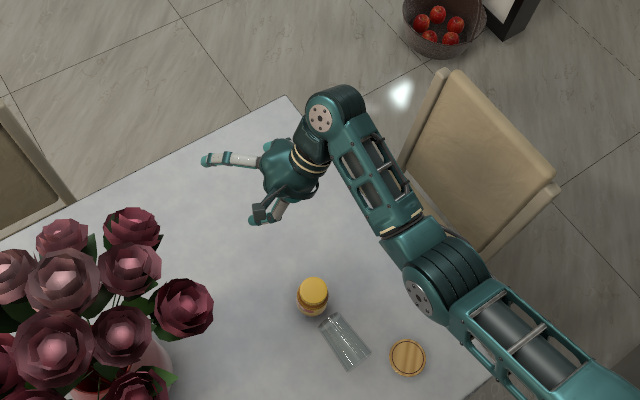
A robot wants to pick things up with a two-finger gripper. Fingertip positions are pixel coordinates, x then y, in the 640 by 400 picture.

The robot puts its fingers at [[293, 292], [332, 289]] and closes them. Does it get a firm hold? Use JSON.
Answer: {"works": true}

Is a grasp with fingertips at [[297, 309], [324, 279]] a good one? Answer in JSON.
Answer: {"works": true}

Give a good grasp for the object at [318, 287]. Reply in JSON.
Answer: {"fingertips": [[292, 292], [332, 299]]}

